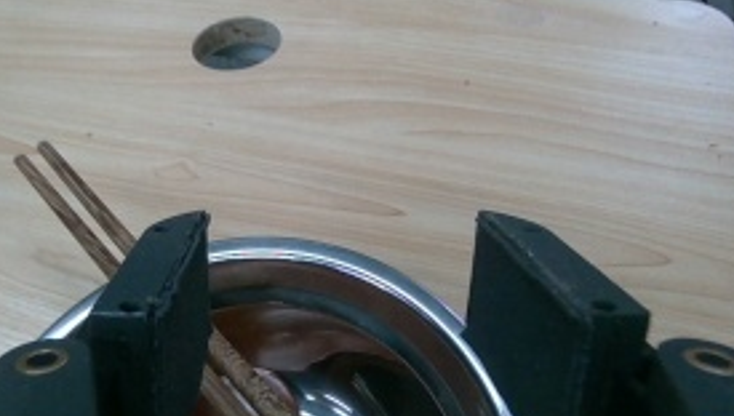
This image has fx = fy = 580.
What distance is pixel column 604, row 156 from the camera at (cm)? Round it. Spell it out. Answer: twenty-six centimetres
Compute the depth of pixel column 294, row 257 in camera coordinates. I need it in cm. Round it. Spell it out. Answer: seventeen centimetres
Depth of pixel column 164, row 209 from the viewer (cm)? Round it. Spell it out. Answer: twenty-four centimetres
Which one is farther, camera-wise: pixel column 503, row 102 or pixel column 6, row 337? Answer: pixel column 503, row 102
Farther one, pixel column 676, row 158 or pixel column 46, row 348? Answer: pixel column 676, row 158
